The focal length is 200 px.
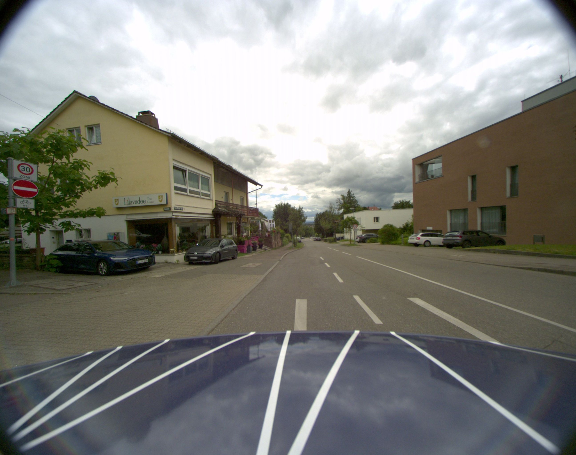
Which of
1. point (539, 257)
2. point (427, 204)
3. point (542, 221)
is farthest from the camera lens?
point (427, 204)

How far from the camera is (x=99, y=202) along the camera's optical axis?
12.0 metres

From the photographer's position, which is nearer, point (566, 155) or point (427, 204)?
point (566, 155)

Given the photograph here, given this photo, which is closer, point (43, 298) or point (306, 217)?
point (43, 298)

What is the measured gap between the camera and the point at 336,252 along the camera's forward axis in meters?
18.7

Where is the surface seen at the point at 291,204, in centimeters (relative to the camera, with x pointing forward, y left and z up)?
(7768, -100, 967)

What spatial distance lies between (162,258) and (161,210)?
2.69 m

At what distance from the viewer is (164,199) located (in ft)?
36.1

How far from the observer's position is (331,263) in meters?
11.5

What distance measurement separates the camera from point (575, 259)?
28.4ft

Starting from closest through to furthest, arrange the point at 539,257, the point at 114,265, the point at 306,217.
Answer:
the point at 114,265, the point at 539,257, the point at 306,217

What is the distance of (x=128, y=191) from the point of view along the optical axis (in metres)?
11.6

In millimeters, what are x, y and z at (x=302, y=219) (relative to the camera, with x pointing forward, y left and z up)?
(30521, -2053, 1502)

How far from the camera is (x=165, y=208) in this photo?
11.2 metres

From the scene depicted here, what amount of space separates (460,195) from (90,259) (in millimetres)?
29352

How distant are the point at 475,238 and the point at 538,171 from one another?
6638mm

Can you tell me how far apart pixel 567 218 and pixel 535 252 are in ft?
24.4

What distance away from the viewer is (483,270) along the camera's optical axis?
8.51 meters

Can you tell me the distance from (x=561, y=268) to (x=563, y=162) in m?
12.4

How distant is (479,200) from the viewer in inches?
762

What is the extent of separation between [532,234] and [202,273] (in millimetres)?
23825

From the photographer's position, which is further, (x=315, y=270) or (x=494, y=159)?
(x=494, y=159)

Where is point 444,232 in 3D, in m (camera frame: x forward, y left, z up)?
(23.21, -17.78, -0.30)
